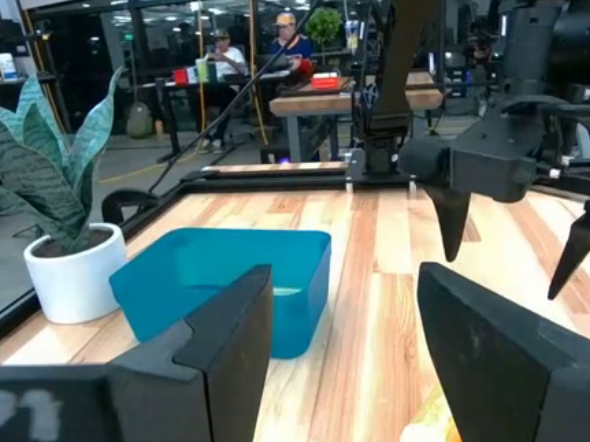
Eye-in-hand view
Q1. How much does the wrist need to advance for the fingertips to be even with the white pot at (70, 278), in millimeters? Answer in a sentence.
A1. The forward distance from the fingertips along the gripper's axis to the white pot at (70, 278) is 289 mm.

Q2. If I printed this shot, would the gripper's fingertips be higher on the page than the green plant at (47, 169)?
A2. No.

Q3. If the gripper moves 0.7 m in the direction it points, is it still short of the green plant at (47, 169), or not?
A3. No.

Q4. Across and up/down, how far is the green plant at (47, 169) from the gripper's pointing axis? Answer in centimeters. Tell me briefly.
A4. You'd move 24.4 cm left and 4.6 cm down.

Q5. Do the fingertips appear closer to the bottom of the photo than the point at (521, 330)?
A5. No.

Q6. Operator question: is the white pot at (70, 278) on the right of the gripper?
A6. No.

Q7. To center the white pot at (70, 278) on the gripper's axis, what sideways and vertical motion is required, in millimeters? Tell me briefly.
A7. You'd move 248 mm left and 160 mm down.

